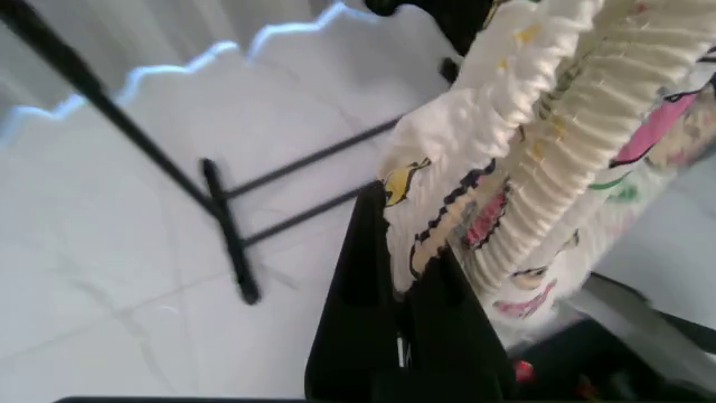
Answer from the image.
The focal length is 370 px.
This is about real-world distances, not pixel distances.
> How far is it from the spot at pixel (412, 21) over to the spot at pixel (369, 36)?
about 0.146 metres
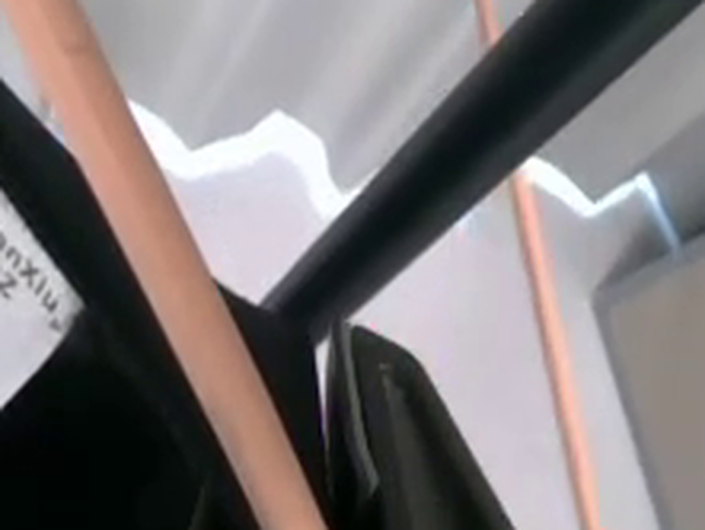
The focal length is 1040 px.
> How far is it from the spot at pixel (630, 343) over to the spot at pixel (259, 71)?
about 0.690 metres
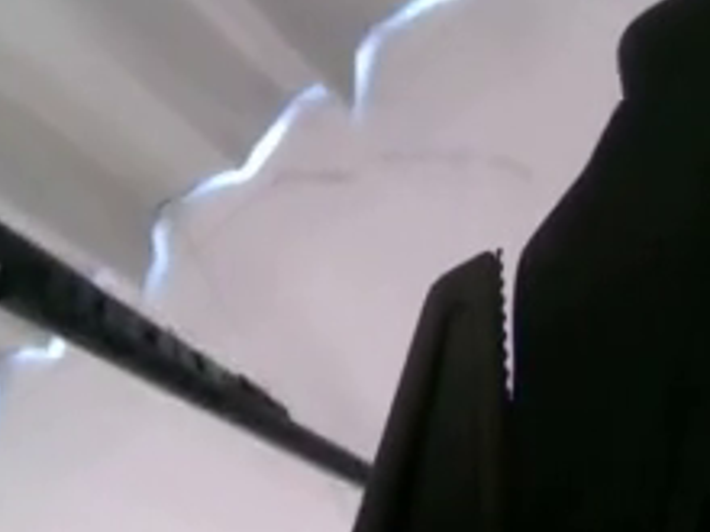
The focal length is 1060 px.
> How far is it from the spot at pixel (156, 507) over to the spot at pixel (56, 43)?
about 0.601 metres
